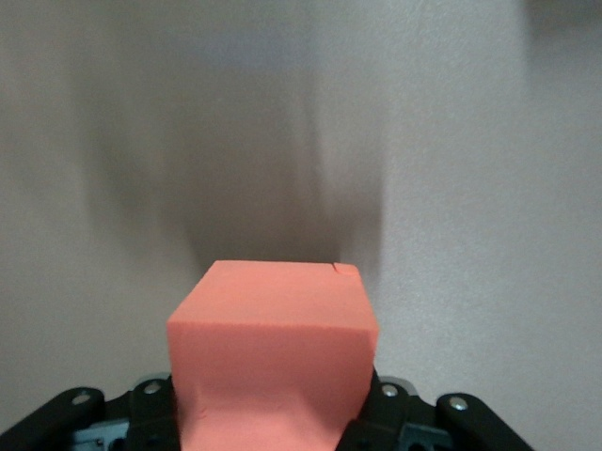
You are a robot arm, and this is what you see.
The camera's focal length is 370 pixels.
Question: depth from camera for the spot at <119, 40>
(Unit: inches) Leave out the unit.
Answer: 6.6

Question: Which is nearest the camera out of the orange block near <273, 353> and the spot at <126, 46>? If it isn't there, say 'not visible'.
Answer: orange block near <273, 353>

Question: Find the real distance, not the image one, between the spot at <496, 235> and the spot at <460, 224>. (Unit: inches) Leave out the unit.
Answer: 0.7

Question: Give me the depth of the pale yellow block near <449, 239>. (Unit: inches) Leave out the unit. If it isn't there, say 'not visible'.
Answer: not visible

